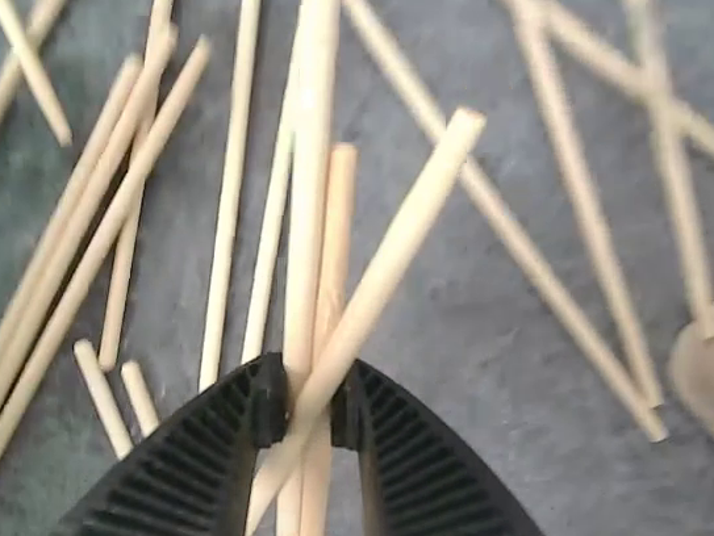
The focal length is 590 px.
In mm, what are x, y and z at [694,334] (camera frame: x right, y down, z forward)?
(118, 23, 208)

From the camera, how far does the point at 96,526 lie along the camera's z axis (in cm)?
8.2

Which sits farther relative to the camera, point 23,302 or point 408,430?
point 23,302

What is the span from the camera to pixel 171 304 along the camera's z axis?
0.658 feet

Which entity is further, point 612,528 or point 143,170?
point 612,528

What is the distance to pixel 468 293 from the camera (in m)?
0.206

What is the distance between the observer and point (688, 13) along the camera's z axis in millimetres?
200

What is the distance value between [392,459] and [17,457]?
164 mm

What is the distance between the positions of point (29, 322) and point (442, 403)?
0.461 ft

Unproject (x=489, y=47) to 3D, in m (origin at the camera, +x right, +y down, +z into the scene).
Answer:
(0.044, -0.072, 0.197)

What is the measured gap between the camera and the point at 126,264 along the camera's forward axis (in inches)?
7.68

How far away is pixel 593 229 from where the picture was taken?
0.205 m

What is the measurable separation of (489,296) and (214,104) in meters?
0.113

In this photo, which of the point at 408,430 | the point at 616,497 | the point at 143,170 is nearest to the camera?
the point at 408,430

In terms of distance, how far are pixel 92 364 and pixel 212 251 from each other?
0.179 feet

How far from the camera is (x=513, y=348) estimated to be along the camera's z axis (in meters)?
0.208

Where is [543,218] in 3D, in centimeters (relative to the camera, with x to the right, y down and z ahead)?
(6.4, -1.7, 20.4)

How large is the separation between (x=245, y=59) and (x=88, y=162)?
0.194 feet

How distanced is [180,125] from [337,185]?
0.299 feet

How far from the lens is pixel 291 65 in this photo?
19.4 cm

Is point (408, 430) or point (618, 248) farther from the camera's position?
point (618, 248)

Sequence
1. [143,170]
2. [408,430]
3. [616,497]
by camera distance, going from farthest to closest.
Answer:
[616,497]
[143,170]
[408,430]

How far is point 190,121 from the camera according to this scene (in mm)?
194
